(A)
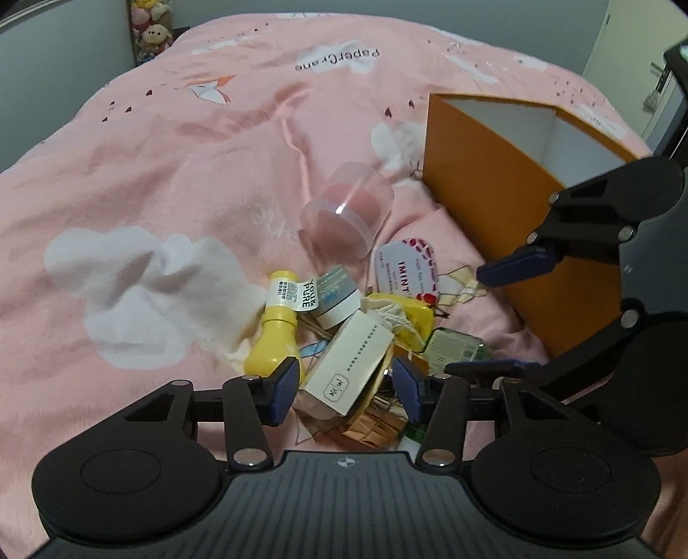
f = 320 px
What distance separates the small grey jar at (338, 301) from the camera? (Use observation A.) approximately 22.6 centimetres
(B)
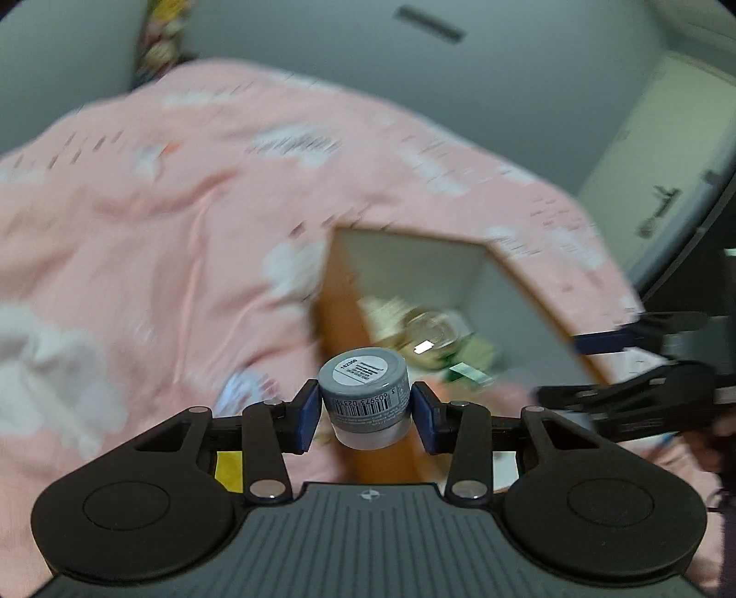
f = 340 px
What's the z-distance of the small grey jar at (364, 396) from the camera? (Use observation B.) approximately 12.2 centimetres
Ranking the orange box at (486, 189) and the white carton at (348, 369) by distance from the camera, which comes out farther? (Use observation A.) the orange box
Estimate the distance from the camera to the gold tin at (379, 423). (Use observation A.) approximately 17.7 centimetres
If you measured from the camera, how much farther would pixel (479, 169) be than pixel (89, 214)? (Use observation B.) approximately 81.1 centimetres
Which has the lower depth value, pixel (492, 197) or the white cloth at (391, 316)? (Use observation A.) the white cloth at (391, 316)
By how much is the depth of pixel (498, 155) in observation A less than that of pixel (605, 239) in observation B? 181.6 centimetres
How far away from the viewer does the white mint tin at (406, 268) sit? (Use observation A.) approximately 24.4 centimetres
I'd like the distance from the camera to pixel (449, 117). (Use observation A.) approximately 27.0 centimetres
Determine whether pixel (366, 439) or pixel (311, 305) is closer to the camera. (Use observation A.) pixel (366, 439)
